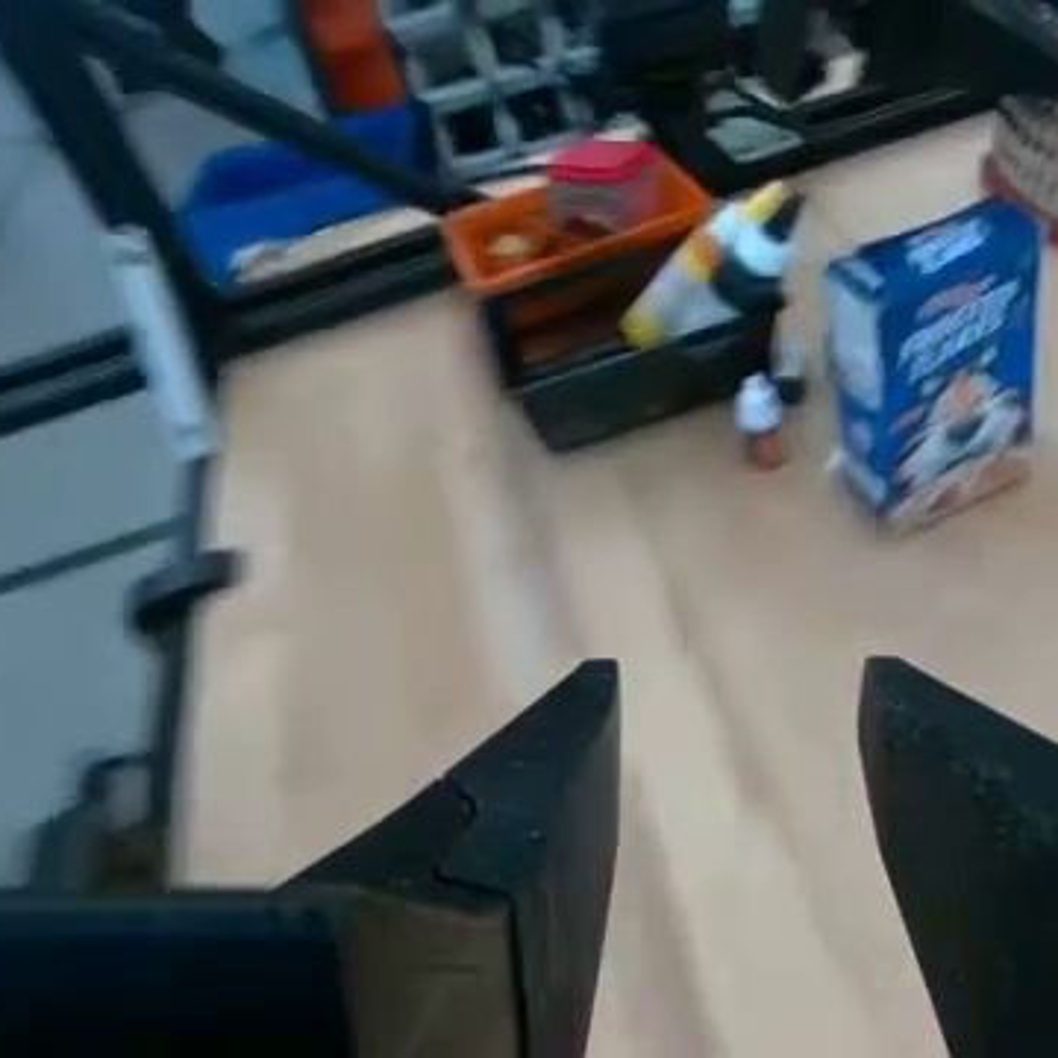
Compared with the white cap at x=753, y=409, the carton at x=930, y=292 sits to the right in the photo.
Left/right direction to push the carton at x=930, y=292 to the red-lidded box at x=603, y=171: left.
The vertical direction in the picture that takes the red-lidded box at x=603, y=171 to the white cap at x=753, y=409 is down.
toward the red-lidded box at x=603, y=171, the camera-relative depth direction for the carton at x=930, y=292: farther
